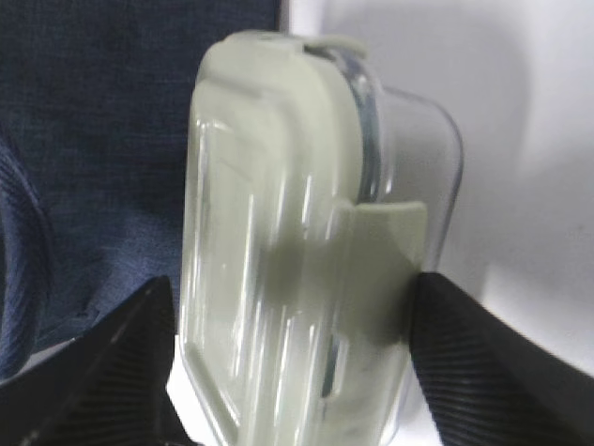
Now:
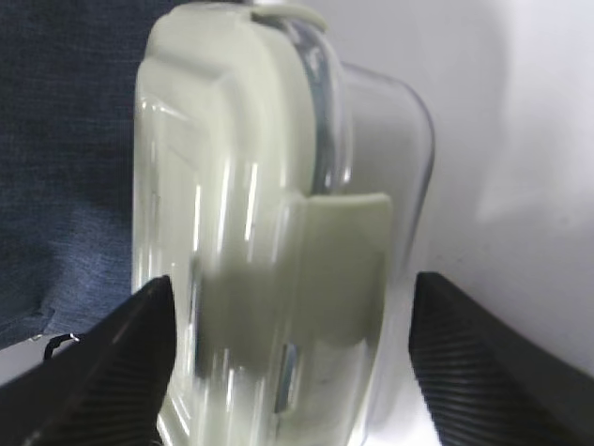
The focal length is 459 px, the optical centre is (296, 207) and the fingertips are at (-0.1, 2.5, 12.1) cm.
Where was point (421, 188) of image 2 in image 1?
[451, 196]
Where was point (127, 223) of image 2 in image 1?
[174, 229]
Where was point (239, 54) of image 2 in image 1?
[293, 81]
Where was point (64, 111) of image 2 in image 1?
[121, 127]
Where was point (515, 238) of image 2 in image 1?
[534, 241]
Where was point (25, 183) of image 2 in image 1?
[86, 192]
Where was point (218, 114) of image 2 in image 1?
[272, 133]
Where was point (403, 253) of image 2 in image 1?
[434, 255]
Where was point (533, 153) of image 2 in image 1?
[551, 165]
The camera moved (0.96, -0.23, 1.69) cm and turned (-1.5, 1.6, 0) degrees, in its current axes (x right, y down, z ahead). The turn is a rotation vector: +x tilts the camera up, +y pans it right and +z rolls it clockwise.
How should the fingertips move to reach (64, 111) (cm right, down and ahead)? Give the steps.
Match in image 1: (121, 127)
Lens distortion: small
Corrected for the turn = (121, 127) rotated by (1.5, -1.6, 0) degrees = (105, 114)
Parallax in x = 105 − 64 = 41 px
Pixels from centre = 105 − 296 = -191 px
Depth = (focal length × move right − pixels from centre × move ahead) ÷ parallax = (459 × 0.96 − (-191) × 1.69) ÷ 41 = (440.64 − (-322.79)) ÷ 41 = 763.43 ÷ 41 = 18.6 cm
Right of the camera = (x − centre x) × depth ÷ focal length = (64 − 296) × 18.6 ÷ 459 = -9.4 cm
Down from the camera = (y − centre y) × depth ÷ focal length = (111 − 207) × 18.6 ÷ 459 = -3.9 cm
From the fingertips = (right, down, depth) − fingertips = (-9.4, -3.9, 18.6) − (-0.1, 2.5, 12.1) = (-9.3, -6.4, 6.5) cm
Between the fingers? no
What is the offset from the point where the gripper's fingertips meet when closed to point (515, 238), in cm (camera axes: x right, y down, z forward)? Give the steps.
Match in image 1: (534, 241)
Lens distortion: small
Corrected for the turn = (534, 241) rotated by (1.5, -1.6, 0) degrees = (518, 229)
Parallax in y = 229 − 238 = -9 px, too small to triangulate
Depth ≈ 11.6 cm
Right of the camera = (x − centre x) × depth ÷ focal length = (515 − 296) × 11.6 ÷ 459 = 5.5 cm
Down from the camera = (y − centre y) × depth ÷ focal length = (238 − 207) × 11.6 ÷ 459 = 0.8 cm
From the fingertips = (right, down, depth) − fingertips = (5.5, 0.8, 11.6) − (-0.1, 2.5, 12.1) = (5.6, -1.7, -0.5) cm
Between the fingers? no
